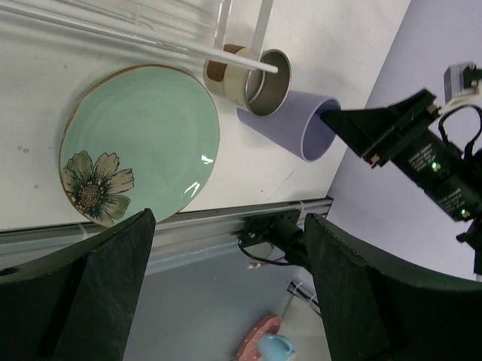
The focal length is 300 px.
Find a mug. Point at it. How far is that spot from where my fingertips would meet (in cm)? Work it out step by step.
Where the fingertips would meet: at (228, 217), depth ≈ 14.9 cm
Mug: at (275, 347), depth ≈ 86.9 cm
Forward = object depth − fingertip depth = 86.9 − 14.9 = 72.0 cm
Right of the fingertips ≈ 11.1 cm
Down from the fingertips ≈ 47.4 cm
Straight-line distance = √(forward² + right² + down²) = √(72.0² + 11.1² + 47.4²) = 86.9 cm
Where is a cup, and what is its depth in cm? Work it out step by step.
Pixel: (297, 127)
Edge pixels: (275, 141), (306, 92)
Apparent size = √((306 − 275)² + (141 − 92)²) = 58 px
Actual size ≈ 7.3 cm
Distance from the camera = focal length × actual size / apparent size = 300 × 7.3 / 58 = 37.8 cm
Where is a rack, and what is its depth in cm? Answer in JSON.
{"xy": [161, 24], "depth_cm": 30.5}
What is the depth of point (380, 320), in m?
0.070
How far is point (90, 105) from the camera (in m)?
0.272
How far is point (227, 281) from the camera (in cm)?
63.2
